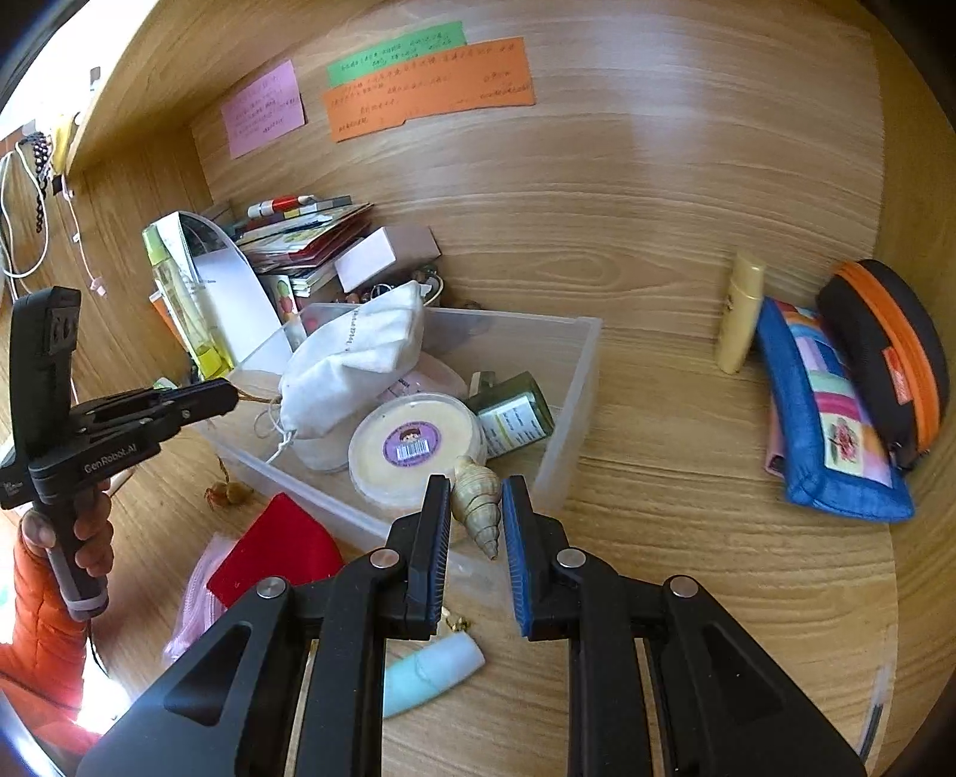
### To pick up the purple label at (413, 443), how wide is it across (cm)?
3.0 cm.

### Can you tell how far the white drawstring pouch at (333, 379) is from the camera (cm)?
18.6 cm.

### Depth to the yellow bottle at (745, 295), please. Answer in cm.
21.2 cm.

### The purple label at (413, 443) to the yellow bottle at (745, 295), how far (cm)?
25.4 cm.

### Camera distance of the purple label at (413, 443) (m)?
0.176 m.

